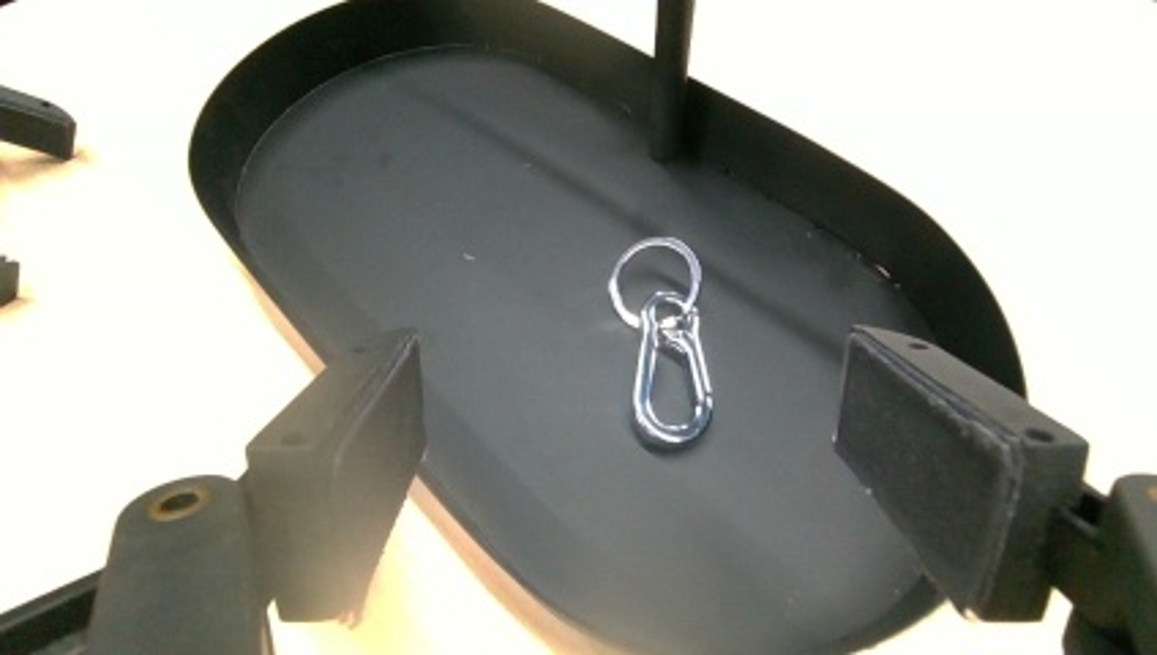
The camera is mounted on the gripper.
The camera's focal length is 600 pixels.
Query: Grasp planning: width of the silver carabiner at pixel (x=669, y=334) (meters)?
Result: 0.02 m
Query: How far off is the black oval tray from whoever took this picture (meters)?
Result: 0.23 m
